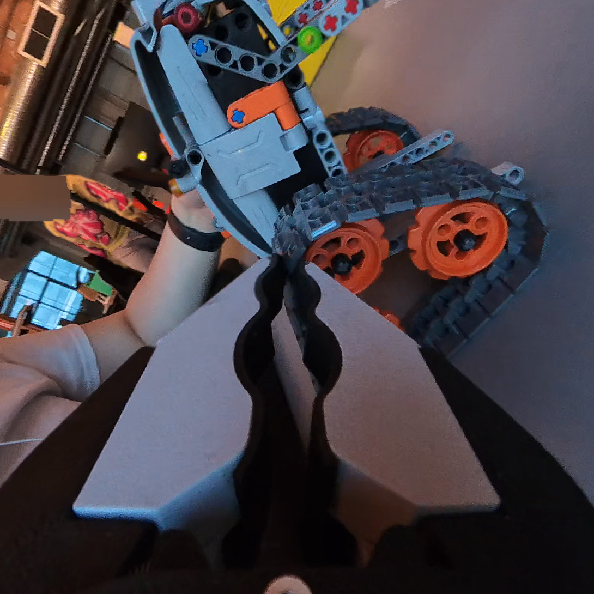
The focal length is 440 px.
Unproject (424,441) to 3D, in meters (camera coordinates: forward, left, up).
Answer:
(0.074, -0.022, -0.024)

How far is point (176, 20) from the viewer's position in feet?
0.49

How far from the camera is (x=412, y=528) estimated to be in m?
0.06

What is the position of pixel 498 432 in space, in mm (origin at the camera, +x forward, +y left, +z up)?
(75, -35, -23)

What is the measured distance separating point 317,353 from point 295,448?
15.7 centimetres

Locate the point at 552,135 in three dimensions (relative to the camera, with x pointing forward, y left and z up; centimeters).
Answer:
(18.1, -10.5, 6.6)

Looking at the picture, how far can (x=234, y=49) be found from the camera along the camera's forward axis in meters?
0.15

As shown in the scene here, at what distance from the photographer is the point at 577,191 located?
0.16m

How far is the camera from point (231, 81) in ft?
0.53

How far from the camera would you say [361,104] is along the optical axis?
1.310ft

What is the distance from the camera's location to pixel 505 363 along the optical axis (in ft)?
0.51

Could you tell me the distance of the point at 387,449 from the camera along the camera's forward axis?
0.07 meters

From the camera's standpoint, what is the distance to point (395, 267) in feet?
0.78
